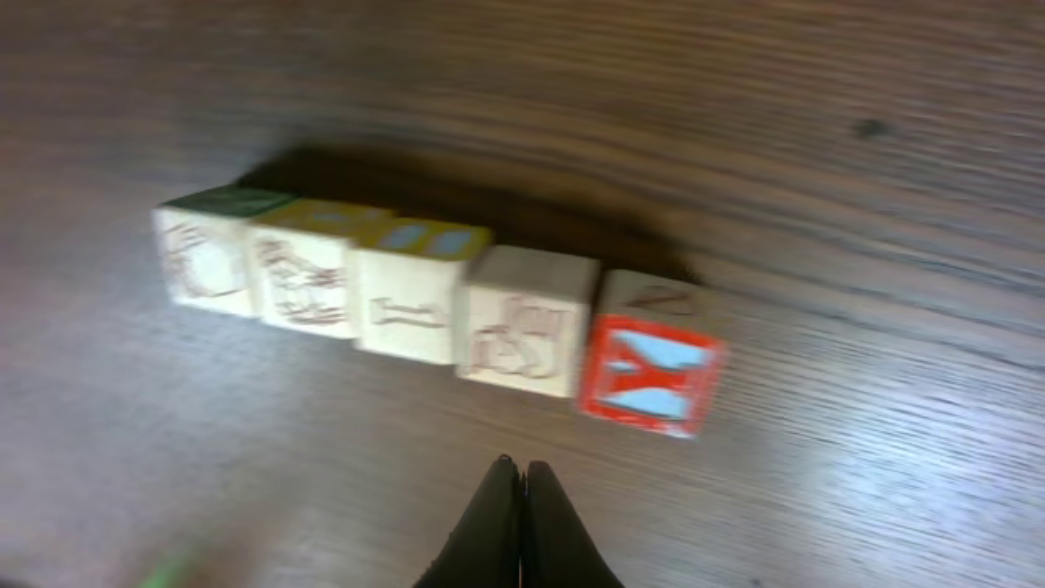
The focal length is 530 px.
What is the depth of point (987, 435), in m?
0.147
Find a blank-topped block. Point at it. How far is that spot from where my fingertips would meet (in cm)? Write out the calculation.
Where the fingertips would meet: at (517, 487), depth ≈ 9.5 cm
Blank-topped block: at (528, 288), depth ≈ 13.2 cm
Ahead = object depth − fingertip depth = 13.2 − 9.5 = 3.7 cm
Right of the fingertips ≈ 0.3 cm
Down from the fingertips ≈ -3.6 cm
Straight-line distance = √(ahead² + right² + down²) = √(3.7² + 0.3² + (-3.6)²) = 5.2 cm
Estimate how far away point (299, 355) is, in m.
0.195
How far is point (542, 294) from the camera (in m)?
0.129
